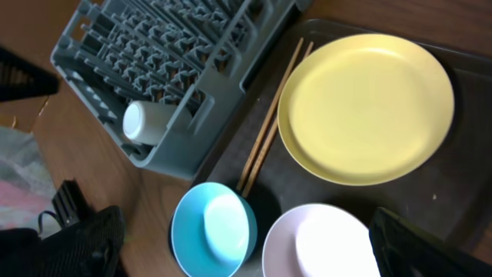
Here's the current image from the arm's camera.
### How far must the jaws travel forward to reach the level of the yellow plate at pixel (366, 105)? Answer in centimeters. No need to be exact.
22 centimeters

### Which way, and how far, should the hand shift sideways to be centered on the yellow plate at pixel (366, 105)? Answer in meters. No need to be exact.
right 0.15 meters

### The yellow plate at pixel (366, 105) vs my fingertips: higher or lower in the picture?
higher

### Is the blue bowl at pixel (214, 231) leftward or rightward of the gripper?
left

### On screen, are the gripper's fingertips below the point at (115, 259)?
no

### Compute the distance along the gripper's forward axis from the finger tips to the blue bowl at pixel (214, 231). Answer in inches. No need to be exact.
8 inches

